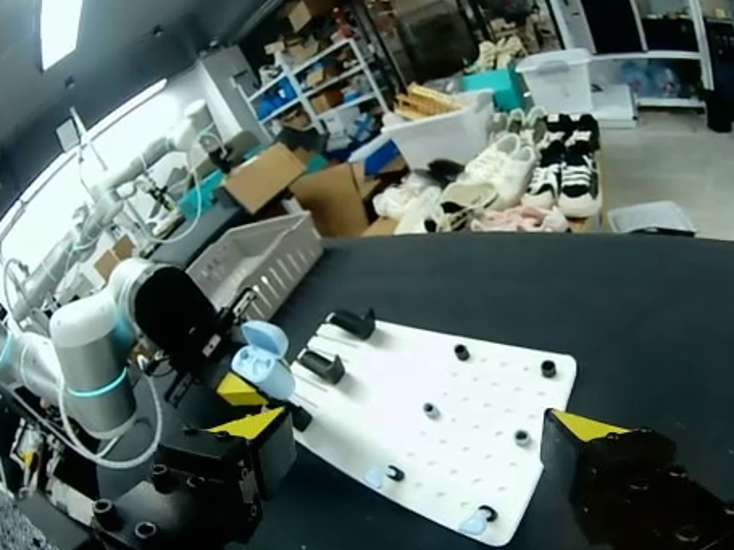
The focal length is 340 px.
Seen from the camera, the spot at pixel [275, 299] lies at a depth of 535 millimeters.
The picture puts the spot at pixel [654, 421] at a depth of 159 millimeters.
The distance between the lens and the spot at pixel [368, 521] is 218 millimeters.
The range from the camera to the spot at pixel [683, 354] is 177 millimeters.
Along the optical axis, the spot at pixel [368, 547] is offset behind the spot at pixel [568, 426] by 124 millimeters.
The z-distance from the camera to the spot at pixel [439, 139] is 1172 millimeters.
